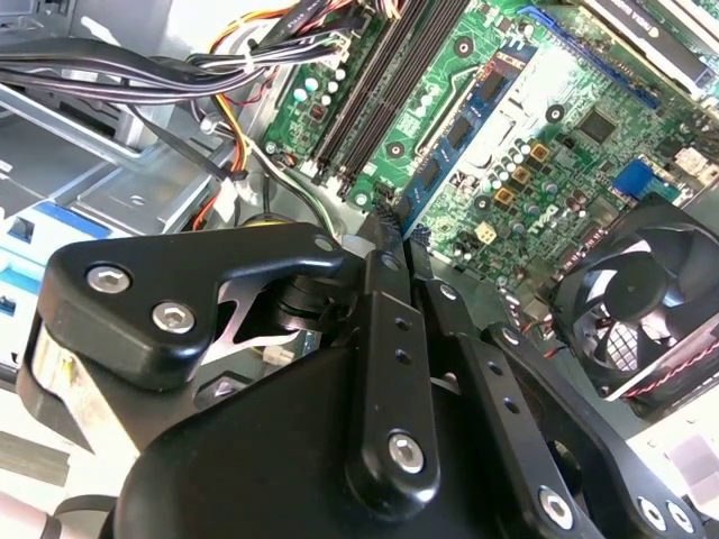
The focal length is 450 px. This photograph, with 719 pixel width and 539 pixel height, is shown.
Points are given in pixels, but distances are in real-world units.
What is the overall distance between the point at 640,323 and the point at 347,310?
192mm

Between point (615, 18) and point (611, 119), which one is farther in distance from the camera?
point (611, 119)

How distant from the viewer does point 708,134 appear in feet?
0.82

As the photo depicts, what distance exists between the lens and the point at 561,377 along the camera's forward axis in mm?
109

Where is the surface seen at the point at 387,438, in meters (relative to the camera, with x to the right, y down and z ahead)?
(0.004, 0.025, 0.064)

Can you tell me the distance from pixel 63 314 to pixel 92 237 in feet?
0.38

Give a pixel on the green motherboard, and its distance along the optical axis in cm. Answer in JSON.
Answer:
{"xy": [561, 170], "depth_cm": 30.7}

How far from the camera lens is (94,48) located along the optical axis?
0.18 meters

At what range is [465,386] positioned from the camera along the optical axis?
9.0cm

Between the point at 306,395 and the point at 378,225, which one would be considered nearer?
the point at 306,395

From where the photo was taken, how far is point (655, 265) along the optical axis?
9.32 inches

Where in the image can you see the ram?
(460, 124)

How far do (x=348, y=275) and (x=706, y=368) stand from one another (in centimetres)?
18.8

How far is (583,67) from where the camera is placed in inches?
10.70

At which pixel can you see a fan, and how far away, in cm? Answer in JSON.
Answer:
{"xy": [640, 313], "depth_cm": 23.1}

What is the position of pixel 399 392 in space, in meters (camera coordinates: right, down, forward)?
(0.007, 0.021, 0.074)

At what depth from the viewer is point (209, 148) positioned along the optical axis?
305 mm

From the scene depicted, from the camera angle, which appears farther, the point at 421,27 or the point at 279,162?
the point at 279,162

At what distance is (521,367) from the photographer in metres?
0.11

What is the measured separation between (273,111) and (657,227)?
243 mm
